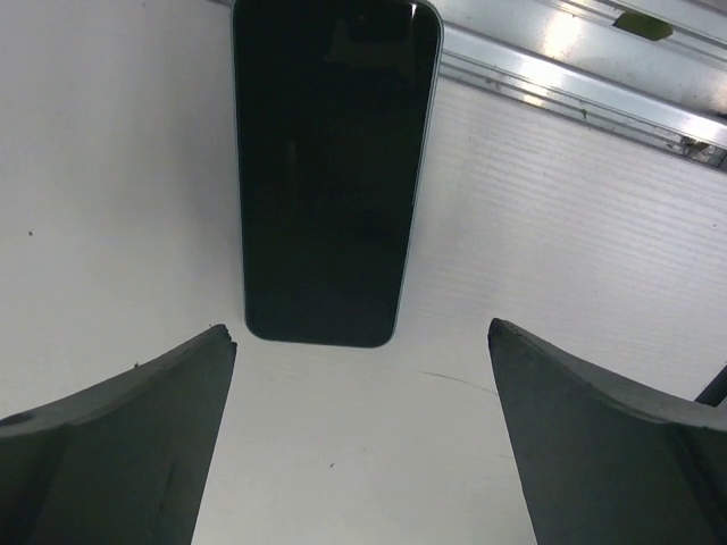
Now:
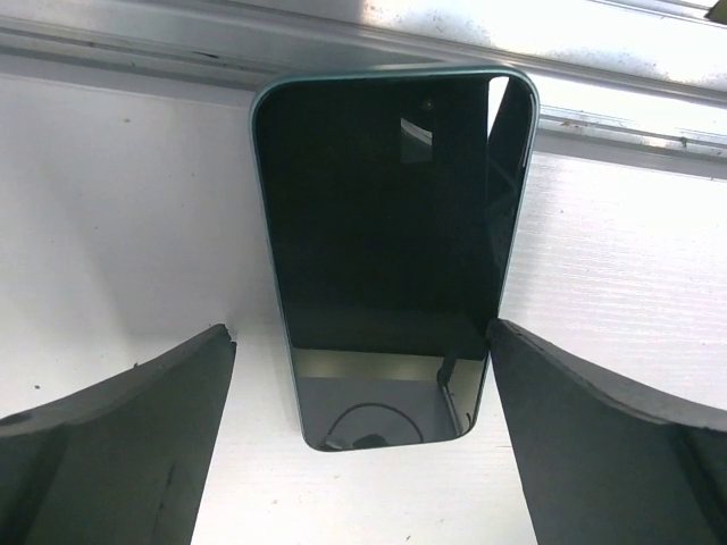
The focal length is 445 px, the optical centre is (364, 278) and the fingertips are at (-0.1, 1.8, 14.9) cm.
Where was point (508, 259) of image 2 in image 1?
[417, 188]
